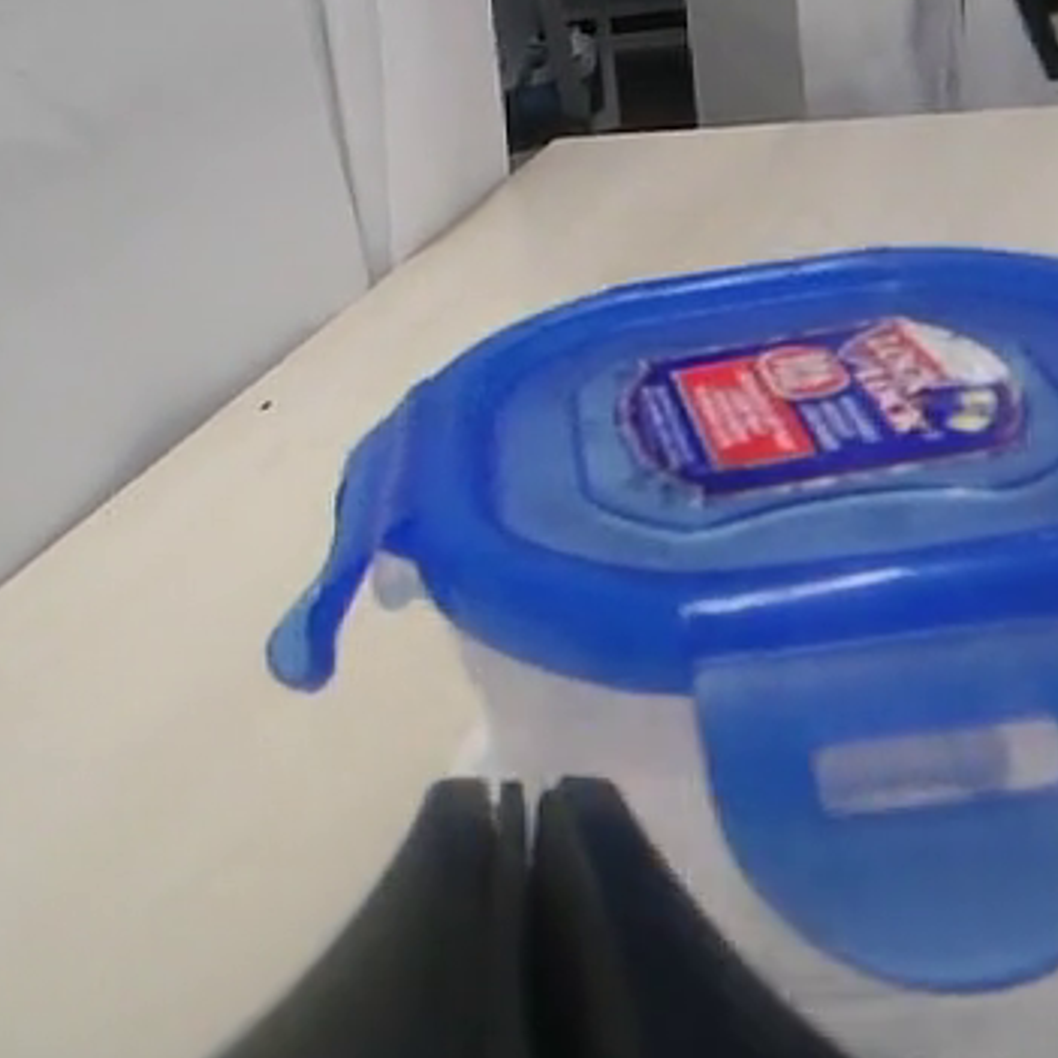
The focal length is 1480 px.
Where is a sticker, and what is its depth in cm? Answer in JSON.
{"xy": [893, 393], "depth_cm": 14.3}
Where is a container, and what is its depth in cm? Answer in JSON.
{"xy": [860, 553], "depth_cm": 11.9}
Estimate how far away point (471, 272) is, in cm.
75.4
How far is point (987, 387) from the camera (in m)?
0.141
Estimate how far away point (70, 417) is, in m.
0.573
